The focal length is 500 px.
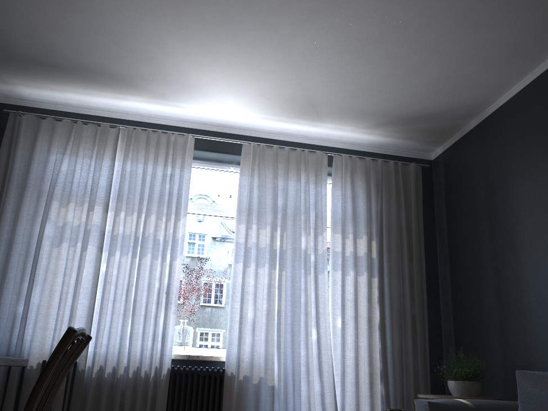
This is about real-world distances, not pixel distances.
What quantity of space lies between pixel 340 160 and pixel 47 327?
2.95 metres

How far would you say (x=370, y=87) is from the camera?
162 inches

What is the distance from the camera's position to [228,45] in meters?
3.69

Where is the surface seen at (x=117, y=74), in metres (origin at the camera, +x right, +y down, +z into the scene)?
(-1.28, -1.07, 4.11)

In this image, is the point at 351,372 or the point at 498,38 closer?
the point at 498,38

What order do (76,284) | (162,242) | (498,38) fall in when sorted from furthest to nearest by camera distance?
(162,242) > (76,284) > (498,38)

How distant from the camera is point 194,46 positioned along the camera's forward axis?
12.2 feet

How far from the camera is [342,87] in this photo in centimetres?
413

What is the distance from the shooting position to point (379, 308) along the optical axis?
4.42 m

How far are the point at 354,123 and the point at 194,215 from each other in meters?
1.76

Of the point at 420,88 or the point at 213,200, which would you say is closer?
the point at 420,88

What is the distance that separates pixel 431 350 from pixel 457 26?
2.86m

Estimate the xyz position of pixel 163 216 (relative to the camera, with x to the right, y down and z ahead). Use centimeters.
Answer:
(-96, 10, 432)

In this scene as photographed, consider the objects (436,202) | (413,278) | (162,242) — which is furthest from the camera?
(436,202)

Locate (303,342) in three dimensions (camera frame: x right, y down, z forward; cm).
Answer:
(25, 117, 419)

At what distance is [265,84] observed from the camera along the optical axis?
4149mm

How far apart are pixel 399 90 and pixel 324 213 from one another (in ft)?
4.20

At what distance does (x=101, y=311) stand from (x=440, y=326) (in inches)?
121

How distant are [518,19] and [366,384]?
3.03 m

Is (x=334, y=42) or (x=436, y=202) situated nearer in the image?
(x=334, y=42)

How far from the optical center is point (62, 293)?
3.96 metres

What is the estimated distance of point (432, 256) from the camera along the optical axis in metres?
4.92

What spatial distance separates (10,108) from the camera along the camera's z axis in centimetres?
453
